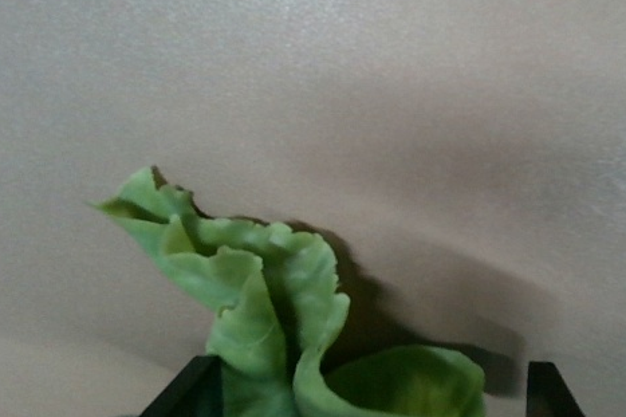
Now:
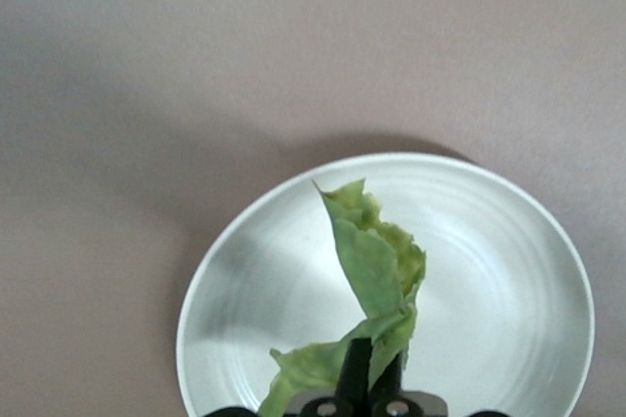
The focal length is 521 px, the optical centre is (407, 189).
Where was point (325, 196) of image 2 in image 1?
moved
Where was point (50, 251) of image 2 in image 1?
out of view
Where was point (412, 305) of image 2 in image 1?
moved
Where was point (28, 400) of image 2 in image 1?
out of view
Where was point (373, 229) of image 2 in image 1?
moved
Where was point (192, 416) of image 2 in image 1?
out of view
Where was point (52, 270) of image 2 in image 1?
out of view
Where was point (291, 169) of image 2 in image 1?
out of view
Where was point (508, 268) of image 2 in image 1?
out of view
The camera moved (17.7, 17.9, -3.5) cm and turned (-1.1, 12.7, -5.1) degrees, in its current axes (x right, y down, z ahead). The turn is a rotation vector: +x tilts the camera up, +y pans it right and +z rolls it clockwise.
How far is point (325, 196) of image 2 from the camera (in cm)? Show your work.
In image 1: it moved, so can't triangulate
Estimated depth ~ 17.1 cm
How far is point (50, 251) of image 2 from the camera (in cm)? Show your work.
In image 1: out of view, so can't triangulate
Estimated depth ~ 23.5 cm
